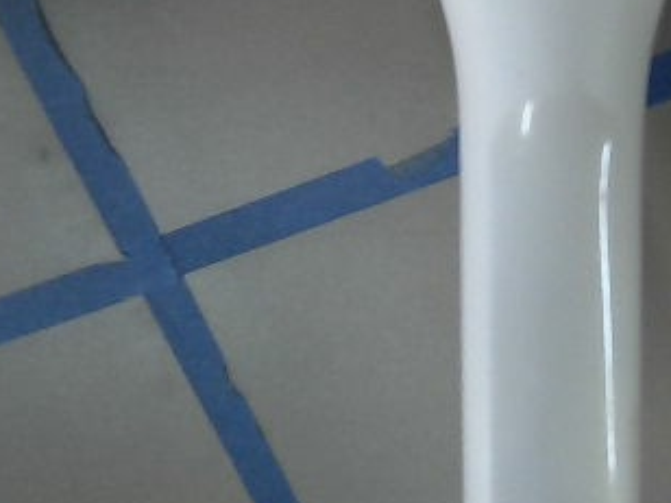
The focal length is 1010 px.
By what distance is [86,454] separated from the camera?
0.798 feet

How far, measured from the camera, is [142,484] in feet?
0.805

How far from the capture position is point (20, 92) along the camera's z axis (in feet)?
0.696

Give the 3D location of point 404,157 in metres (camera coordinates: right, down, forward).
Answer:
(0.014, -0.020, 0.211)

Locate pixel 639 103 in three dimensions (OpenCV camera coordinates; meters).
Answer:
(0.040, -0.020, 0.130)

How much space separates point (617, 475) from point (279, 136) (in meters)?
0.109

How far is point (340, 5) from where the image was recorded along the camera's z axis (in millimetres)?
201

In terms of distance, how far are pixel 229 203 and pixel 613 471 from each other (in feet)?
0.369

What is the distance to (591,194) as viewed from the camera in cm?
12.6

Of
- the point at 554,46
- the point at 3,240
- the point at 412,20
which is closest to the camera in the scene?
the point at 554,46

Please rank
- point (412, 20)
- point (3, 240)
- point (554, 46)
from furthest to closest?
point (3, 240), point (412, 20), point (554, 46)

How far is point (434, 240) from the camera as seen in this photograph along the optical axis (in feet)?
0.713

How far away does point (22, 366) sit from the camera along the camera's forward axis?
0.773ft

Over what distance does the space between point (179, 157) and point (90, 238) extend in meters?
0.027

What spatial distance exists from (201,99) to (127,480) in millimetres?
94

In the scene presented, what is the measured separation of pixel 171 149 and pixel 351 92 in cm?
3.9

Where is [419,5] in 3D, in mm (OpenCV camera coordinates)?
(17, -49, 199)

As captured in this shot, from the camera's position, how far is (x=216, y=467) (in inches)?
9.53

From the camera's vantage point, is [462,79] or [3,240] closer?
[462,79]

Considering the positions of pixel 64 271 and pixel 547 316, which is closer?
pixel 547 316

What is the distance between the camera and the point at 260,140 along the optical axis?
21.2 cm

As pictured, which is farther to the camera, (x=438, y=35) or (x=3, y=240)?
(x=3, y=240)

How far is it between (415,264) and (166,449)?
0.243 feet
